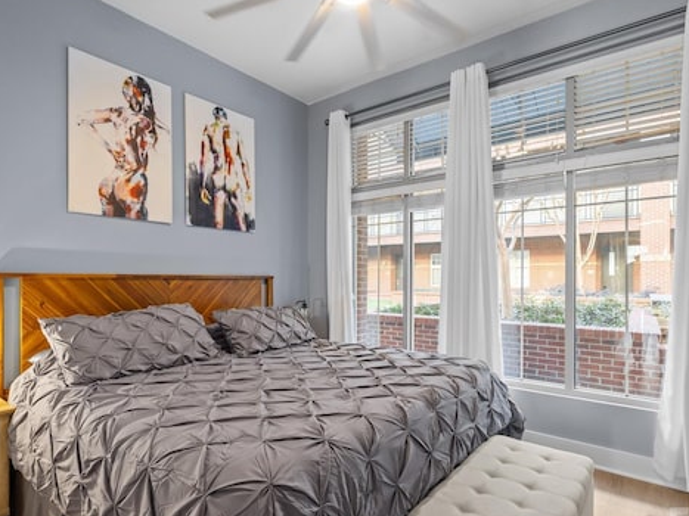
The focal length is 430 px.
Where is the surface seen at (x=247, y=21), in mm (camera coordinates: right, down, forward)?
(-674, -1636, 3058)

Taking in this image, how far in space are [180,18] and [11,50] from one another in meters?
1.06

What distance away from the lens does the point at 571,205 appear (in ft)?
9.45

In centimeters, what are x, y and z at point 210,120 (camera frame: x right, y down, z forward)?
(-106, -109, 346)

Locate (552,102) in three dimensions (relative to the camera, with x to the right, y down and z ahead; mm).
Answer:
(1456, -1080, 3019)

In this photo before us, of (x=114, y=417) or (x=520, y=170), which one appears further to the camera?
(x=520, y=170)

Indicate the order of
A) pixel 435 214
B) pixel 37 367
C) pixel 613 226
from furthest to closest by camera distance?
1. pixel 435 214
2. pixel 613 226
3. pixel 37 367

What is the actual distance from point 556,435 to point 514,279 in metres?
1.11

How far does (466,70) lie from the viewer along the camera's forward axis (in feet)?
10.5

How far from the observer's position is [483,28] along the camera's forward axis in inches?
125

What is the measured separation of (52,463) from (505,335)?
2784 millimetres

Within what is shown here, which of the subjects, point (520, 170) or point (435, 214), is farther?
point (435, 214)

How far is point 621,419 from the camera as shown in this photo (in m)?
2.58

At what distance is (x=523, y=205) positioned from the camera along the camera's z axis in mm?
3117

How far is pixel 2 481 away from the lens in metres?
1.94

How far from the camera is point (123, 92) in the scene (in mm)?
2914

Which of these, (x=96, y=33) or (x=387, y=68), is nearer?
(x=96, y=33)

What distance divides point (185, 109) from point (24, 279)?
5.37ft

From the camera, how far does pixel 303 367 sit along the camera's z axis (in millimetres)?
2312

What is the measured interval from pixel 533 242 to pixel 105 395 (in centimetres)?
278

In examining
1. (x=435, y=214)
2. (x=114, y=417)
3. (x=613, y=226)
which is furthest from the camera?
(x=435, y=214)

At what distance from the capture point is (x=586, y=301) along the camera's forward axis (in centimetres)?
283

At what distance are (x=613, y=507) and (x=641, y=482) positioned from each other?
0.43 meters
